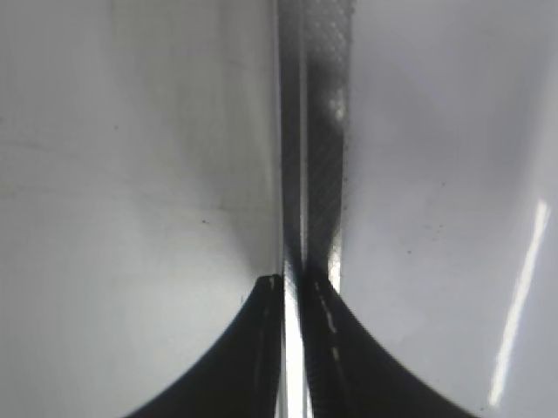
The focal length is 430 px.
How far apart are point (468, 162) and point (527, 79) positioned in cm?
2.4

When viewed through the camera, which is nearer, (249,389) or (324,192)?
(249,389)

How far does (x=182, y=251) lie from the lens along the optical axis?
119 millimetres

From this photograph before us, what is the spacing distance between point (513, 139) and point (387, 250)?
0.043 meters

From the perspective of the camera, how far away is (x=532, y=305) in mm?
132

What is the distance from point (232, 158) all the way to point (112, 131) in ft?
0.097

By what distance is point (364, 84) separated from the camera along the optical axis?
4.10 inches

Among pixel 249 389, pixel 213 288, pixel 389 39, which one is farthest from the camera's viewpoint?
pixel 213 288

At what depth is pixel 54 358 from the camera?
0.428 feet

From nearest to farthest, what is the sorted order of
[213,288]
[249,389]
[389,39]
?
[249,389], [389,39], [213,288]

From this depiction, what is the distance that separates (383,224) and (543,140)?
0.149 ft

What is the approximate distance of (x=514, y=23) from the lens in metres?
0.100

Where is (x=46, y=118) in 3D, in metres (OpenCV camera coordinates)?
(-0.056, -0.018, 0.104)

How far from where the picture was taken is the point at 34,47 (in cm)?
9.7

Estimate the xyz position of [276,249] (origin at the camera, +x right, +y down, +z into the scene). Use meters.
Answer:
(-0.001, 0.016, 0.123)

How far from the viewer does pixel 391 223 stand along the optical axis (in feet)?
0.389

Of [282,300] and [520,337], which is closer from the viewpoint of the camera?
[282,300]

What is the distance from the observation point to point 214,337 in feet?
0.430

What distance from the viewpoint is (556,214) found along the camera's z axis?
0.392 ft

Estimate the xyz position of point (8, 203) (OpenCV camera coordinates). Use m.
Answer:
(-0.070, 0.002, 0.111)

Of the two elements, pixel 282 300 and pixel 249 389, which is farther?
pixel 282 300

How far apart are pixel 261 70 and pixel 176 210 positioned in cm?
4.3
